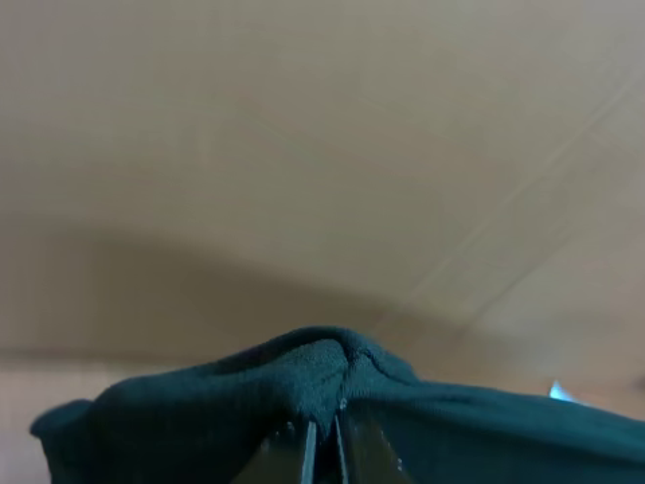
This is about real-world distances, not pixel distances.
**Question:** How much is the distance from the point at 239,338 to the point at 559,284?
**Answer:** 16.7in.

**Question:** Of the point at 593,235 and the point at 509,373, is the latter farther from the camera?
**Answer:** Yes.

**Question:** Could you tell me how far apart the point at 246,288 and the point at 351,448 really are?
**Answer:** 16.2in.

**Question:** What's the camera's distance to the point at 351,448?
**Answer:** 2.5in.

